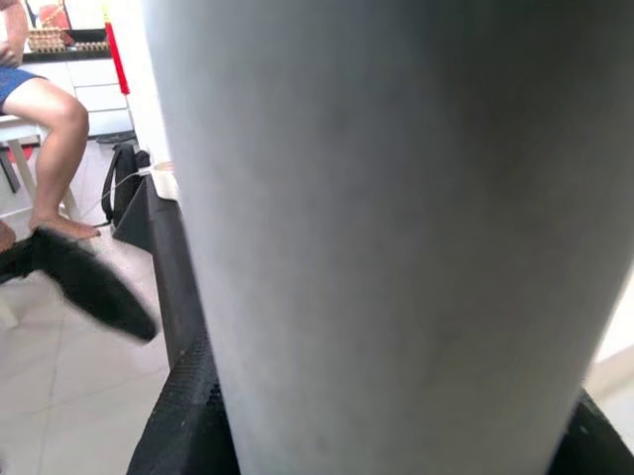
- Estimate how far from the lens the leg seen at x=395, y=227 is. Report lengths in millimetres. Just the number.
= 47
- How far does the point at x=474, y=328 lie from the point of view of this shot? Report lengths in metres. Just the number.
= 0.050
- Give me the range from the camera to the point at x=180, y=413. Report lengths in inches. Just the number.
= 2.4
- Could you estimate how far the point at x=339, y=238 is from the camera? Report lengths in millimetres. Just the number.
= 48
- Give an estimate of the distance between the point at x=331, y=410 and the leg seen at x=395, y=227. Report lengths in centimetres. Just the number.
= 2.8
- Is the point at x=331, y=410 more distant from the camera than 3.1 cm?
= Yes
